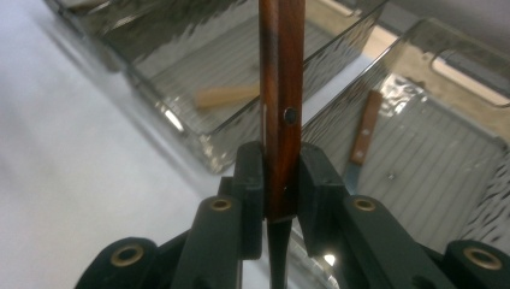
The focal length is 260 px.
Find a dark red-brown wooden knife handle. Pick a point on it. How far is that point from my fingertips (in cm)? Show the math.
Where the fingertips would meet: pixel (275, 160), depth ≈ 11.2 cm
Dark red-brown wooden knife handle: pixel (282, 12), depth ≈ 7.5 cm
Forward = object depth − fingertip depth = 7.5 − 11.2 = -3.7 cm
Right of the fingertips ≈ -0.1 cm
Down from the fingertips ≈ -4.5 cm
Straight-line distance = √(forward² + right² + down²) = √((-3.7)² + (-0.1)² + (-4.5)²) = 5.8 cm
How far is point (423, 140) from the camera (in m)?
0.279
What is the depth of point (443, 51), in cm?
27.1
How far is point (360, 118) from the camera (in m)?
0.285
